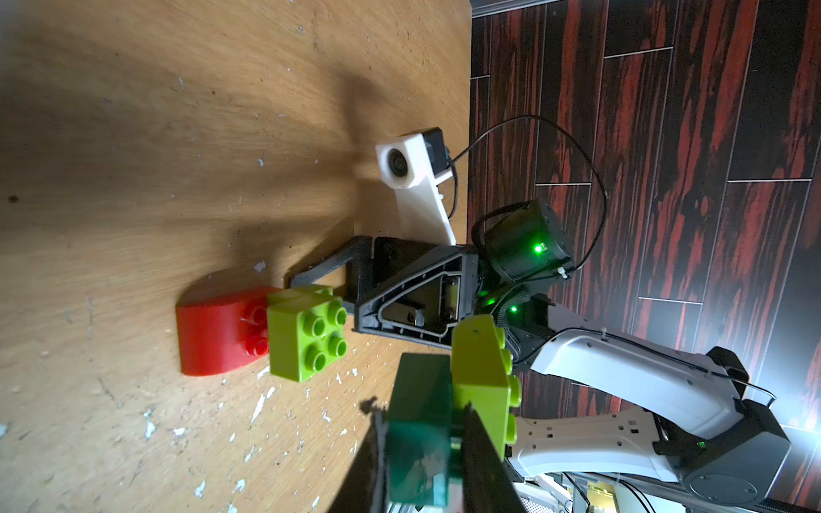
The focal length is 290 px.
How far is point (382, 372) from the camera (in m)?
0.335
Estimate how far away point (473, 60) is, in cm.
65.7
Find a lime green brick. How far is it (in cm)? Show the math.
Position in the image: (306, 312)
Endpoints: (268, 335), (343, 331)
Span in pixels = √((343 - 268)² + (335 - 331)²) = 75 px
Physical span ≈ 3.6 cm
Distance = focal length × physical span / span in pixels = 290 × 3.6 / 75 = 13.9 cm
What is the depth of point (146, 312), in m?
0.124
